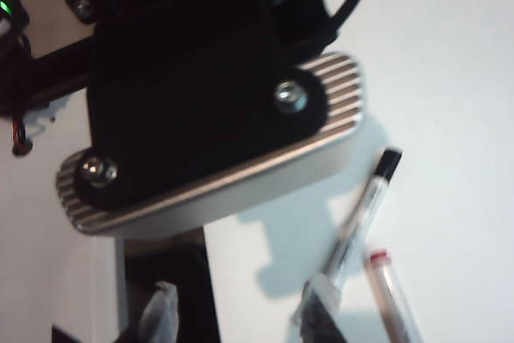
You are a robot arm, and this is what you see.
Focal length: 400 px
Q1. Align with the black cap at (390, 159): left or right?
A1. The black cap at (390, 159)? right.

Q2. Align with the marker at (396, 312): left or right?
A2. The marker at (396, 312)? right.

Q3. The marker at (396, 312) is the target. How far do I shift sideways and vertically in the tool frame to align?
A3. The sideways and vertical offset from the gripper's axis to the marker at (396, 312) is 9.1 centimetres to the right and 17.8 centimetres down.

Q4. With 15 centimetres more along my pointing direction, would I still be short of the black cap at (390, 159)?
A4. yes

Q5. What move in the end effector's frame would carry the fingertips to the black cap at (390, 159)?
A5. Go 10.0 centimetres to the right, 11.4 centimetres down and 21.5 centimetres forward.

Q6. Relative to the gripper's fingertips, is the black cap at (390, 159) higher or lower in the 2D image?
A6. The black cap at (390, 159) is higher in the 2D image.

